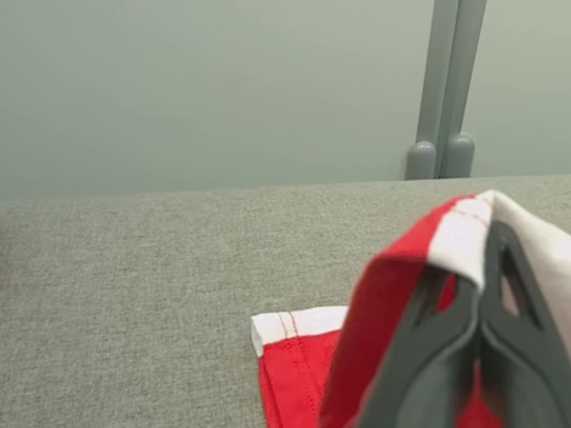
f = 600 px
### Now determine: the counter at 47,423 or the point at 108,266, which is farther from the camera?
the point at 108,266

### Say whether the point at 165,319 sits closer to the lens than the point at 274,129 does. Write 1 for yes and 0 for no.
1

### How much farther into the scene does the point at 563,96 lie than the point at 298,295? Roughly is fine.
43 centimetres

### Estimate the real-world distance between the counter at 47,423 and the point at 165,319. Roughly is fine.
6 centimetres

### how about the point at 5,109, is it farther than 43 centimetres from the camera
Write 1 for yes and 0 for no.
1

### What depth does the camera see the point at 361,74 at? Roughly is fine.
67 centimetres

